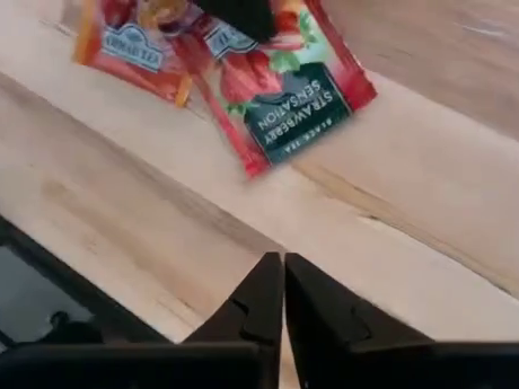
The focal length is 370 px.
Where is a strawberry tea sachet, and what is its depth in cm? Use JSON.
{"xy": [284, 86], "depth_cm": 15.6}
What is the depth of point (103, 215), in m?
0.22
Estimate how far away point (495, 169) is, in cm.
13.8
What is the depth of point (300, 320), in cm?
8.3
